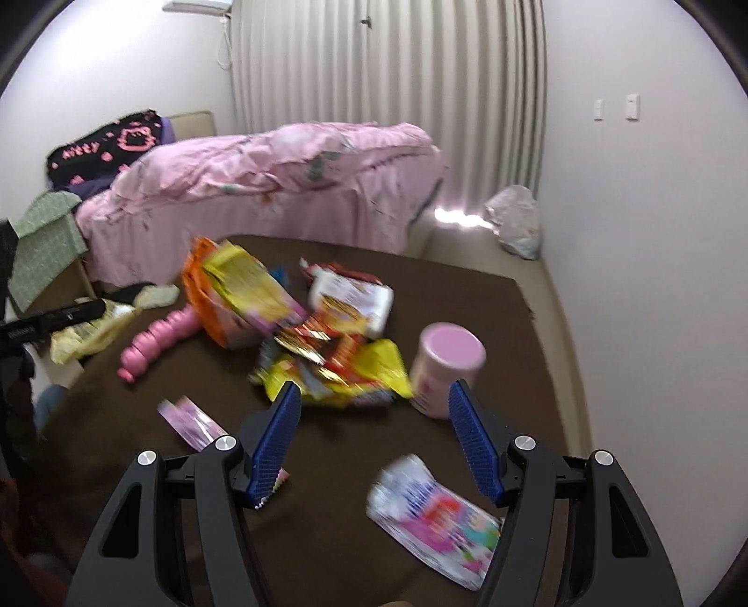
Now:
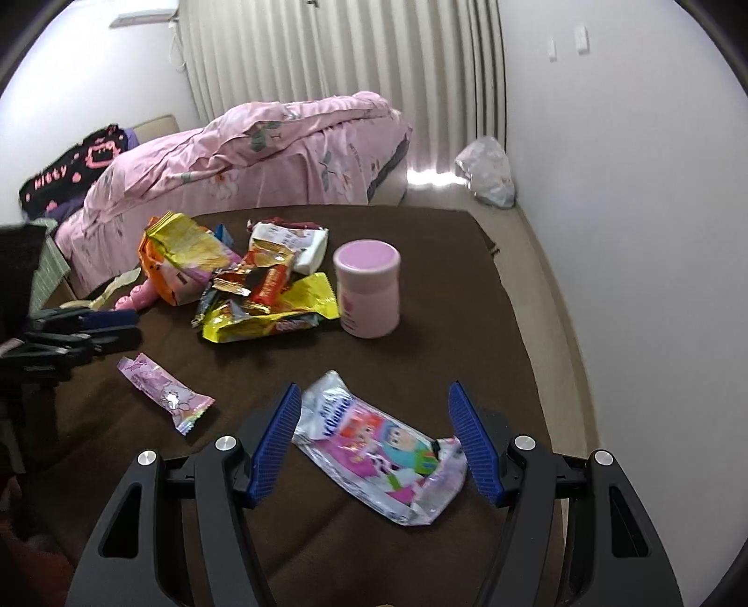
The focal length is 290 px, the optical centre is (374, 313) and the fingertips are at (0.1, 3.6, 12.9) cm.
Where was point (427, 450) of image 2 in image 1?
[495, 529]
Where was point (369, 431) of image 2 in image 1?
[450, 515]
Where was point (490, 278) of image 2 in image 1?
[533, 350]
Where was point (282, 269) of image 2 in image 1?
[358, 339]
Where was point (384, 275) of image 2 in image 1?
[470, 369]
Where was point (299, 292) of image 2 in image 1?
[367, 359]
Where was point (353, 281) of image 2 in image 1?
[439, 371]
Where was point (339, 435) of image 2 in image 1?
[422, 517]
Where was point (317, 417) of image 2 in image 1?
[400, 498]
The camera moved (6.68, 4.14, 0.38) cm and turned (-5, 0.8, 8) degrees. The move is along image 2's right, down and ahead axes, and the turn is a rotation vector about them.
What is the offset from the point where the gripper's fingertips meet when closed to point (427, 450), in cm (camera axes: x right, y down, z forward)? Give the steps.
Same point in image 1: (495, 529)
Lens distortion: too large to triangulate
Estimated depth ≈ 14.8 cm
Right of the camera ≈ 3.0 cm
Down from the camera ≈ 7.7 cm
Offset = (right, down, depth) − fingertips = (3.0, 7.7, 14.8) − (0.1, 3.6, 12.9) = (2.9, 4.1, 1.9) cm
Would closing now pinch that exact spot? no
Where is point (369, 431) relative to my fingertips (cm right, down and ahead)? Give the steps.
Same point in image 1: (450, 515)
Lens distortion: too large to triangulate
Estimated depth ≈ 15.8 cm
Right of the camera ≈ -0.3 cm
Down from the camera ≈ 6.8 cm
Offset = (right, down, depth) − fingertips = (-0.3, 6.8, 15.8) − (0.1, 3.6, 12.9) = (-0.4, 3.2, 2.9) cm
Would closing now pinch that exact spot? no
